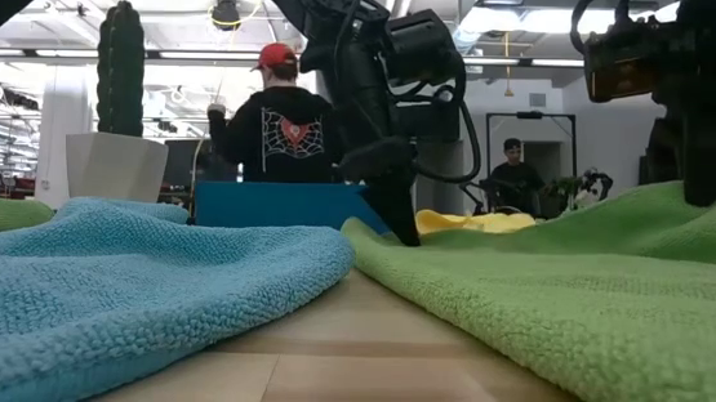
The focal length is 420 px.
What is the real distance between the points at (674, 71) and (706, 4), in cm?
8.5
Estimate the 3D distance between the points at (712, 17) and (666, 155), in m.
0.15
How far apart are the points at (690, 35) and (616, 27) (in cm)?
4.4
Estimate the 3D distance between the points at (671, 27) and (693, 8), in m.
0.09
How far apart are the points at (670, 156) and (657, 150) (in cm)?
1.0
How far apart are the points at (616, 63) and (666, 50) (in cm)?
3.0
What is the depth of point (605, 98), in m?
0.34
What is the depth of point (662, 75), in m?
0.30
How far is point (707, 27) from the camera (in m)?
0.25
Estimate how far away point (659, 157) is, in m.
0.36
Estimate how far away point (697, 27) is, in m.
0.25
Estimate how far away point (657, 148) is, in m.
0.36
